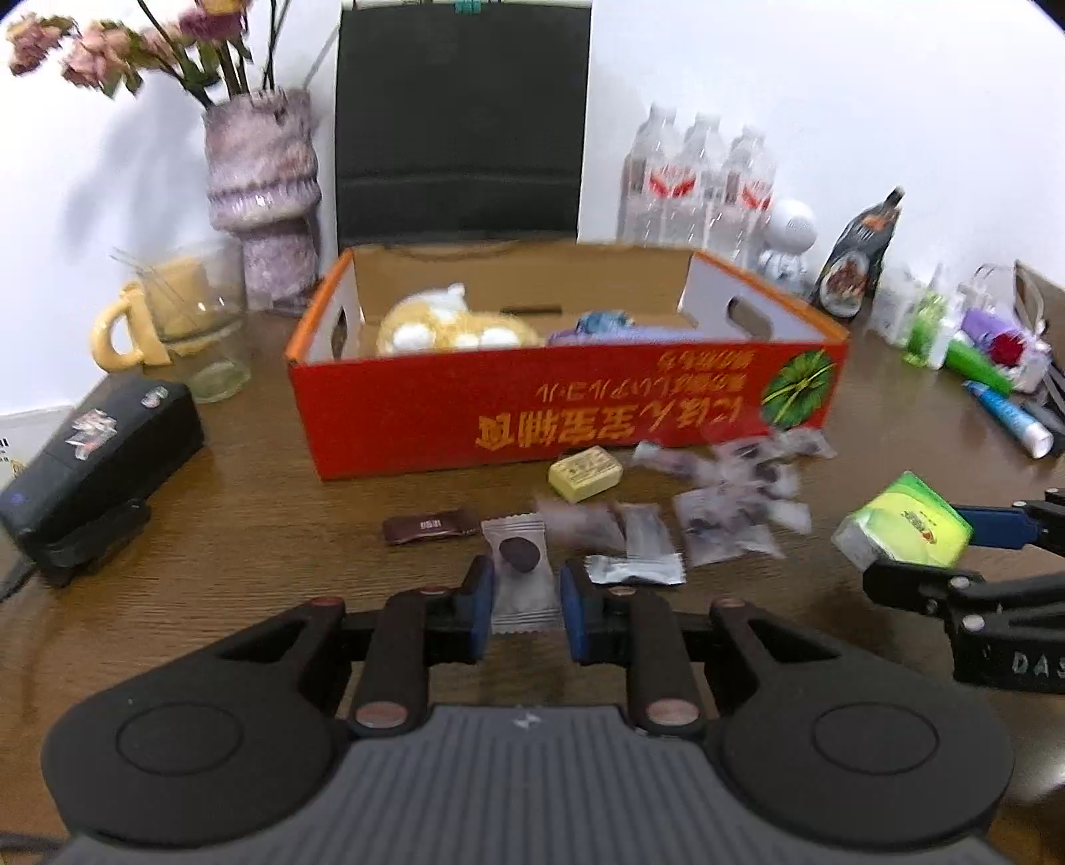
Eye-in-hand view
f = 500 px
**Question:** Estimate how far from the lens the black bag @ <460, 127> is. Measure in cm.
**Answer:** roughly 41.2 cm

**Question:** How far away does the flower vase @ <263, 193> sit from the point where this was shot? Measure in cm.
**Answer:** roughly 40.6 cm

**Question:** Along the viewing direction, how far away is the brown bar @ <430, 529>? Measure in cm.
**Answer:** roughly 22.1 cm

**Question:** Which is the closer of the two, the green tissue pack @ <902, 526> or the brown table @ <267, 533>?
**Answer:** the green tissue pack

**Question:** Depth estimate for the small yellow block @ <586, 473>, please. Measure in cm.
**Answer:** roughly 24.6 cm

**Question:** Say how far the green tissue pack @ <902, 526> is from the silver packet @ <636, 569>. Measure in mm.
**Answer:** roughly 118 mm

